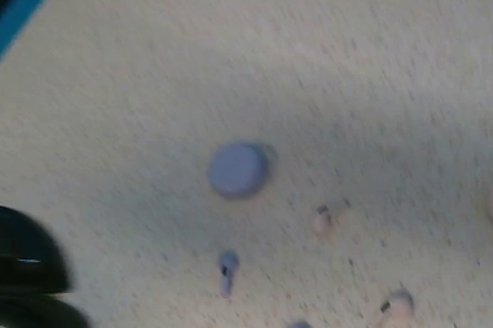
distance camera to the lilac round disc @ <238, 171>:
40.9 cm
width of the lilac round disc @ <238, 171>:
4.9 cm
